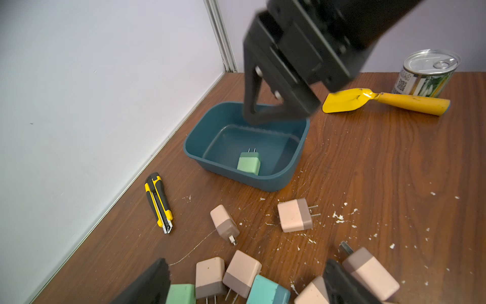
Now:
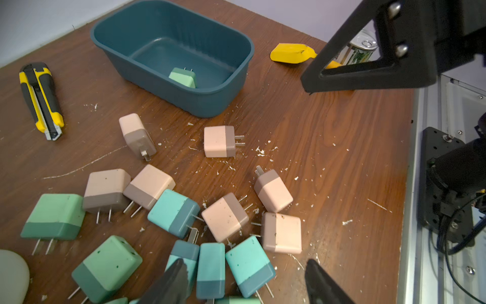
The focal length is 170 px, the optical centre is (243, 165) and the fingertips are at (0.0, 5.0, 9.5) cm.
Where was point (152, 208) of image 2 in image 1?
[248, 297]
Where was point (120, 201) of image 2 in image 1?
[221, 289]
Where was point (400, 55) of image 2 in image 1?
out of view
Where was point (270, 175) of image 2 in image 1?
[362, 255]
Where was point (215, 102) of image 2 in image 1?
[283, 180]
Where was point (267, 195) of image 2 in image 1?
[363, 280]
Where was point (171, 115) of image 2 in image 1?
[245, 193]
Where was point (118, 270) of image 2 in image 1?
out of view
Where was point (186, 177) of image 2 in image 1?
[269, 256]
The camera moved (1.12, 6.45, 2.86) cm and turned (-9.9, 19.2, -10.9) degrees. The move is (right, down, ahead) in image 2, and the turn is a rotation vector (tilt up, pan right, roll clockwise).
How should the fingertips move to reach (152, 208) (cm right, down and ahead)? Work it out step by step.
In image 1: (248, 297)
Lens distortion: small, but non-square pixels can throw off triangulation
Depth ≈ 20.0 cm
Right of the camera ≈ -10.6 cm
Down from the camera ≈ 4.8 cm
From the fingertips = (right, down, depth) - fingertips = (-10.6, 4.8, 20.0) - (0.0, 5.0, 9.5) = (-10.6, -0.2, 10.5) cm
Is that point where the fingertips would close? no
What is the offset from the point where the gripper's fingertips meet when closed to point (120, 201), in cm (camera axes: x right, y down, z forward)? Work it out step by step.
In image 1: (221, 289)
Lens distortion: small, but non-square pixels can throw off triangulation
Depth ≈ 20.2 cm
Right of the camera ≈ -14.6 cm
Down from the camera ≈ 3.9 cm
From the fingertips = (right, down, depth) - fingertips = (-14.6, 3.9, 20.2) - (0.0, 5.0, 9.5) = (-14.6, -1.1, 10.7) cm
Is that point where the fingertips would close? no
